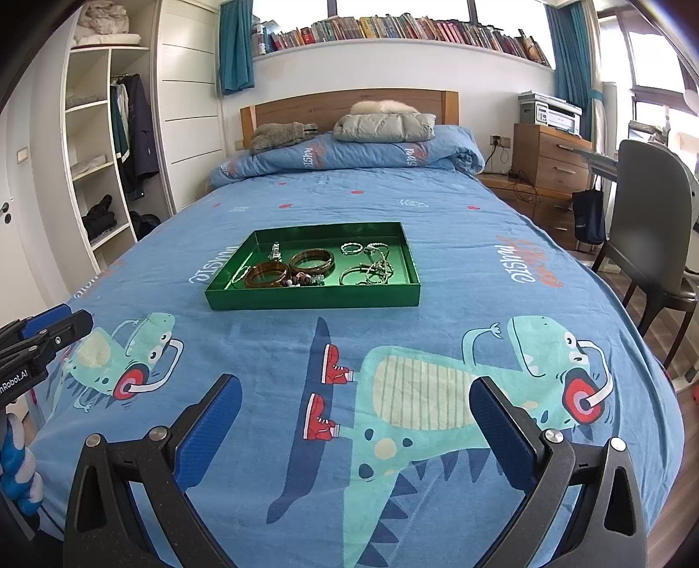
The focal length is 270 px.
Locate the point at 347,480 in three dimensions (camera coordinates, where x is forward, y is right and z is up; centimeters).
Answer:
(18.2, -0.7, -14.7)

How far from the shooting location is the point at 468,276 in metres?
0.396

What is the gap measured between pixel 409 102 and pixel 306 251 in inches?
63.99

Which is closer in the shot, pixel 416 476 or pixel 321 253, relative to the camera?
pixel 416 476

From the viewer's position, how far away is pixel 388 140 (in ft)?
4.041

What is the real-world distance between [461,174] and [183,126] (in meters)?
1.770

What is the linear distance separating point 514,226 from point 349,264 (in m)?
0.466

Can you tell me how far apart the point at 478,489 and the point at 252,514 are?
0.184 meters

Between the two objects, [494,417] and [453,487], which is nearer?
[494,417]

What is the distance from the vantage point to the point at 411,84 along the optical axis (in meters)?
1.389

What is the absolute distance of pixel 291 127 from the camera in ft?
4.209

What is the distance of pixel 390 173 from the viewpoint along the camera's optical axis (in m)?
1.159

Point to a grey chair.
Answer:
(647,227)

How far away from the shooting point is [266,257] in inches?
19.01

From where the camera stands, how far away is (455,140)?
1.221 metres

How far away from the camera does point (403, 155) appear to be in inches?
49.11

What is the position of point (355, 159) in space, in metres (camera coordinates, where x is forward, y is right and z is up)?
(1.275, -0.003, 0.724)

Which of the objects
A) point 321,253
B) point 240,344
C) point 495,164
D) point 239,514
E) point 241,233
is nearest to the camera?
point 239,514
